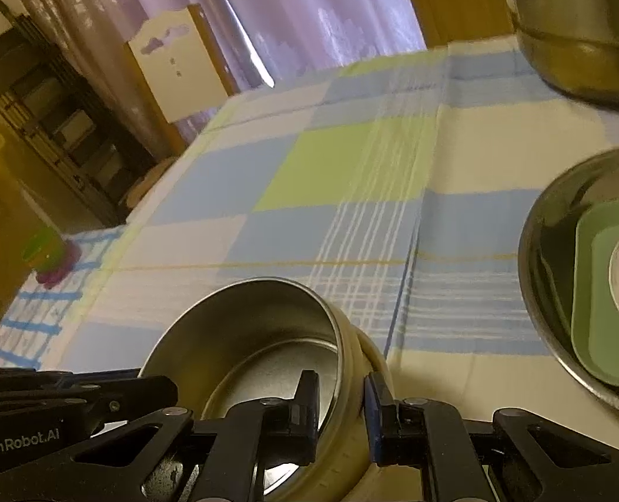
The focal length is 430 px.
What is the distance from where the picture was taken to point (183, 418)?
3.46 inches

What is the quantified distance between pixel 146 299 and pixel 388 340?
0.265 m

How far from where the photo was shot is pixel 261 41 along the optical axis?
157.8 centimetres

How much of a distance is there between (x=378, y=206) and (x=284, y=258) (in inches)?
3.62

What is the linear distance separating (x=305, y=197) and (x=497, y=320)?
238 mm

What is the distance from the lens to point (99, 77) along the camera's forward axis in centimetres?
195.8

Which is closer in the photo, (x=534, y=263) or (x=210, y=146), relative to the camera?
(x=534, y=263)

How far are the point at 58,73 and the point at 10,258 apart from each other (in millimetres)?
1140

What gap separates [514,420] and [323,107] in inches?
21.56

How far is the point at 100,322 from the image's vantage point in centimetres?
43.4

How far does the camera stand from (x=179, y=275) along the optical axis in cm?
42.8

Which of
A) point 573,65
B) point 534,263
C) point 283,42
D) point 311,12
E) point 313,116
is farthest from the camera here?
point 283,42

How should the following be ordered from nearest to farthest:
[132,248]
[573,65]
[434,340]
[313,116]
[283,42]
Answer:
[434,340], [573,65], [132,248], [313,116], [283,42]

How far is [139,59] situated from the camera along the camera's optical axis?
4.754 feet

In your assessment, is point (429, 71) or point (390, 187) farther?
point (429, 71)

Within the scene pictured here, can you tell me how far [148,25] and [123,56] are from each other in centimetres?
54.6

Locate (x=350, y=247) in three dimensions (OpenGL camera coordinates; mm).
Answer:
(33, 3, -353)

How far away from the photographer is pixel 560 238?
241mm

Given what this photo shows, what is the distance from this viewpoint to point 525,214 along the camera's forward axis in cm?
29.6

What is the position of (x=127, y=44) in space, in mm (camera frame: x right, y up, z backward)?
(-692, 779, -1427)

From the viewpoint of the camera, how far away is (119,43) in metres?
1.738

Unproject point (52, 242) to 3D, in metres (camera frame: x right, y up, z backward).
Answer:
(-0.828, 0.039, -1.242)

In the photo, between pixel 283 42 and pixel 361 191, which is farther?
pixel 283 42
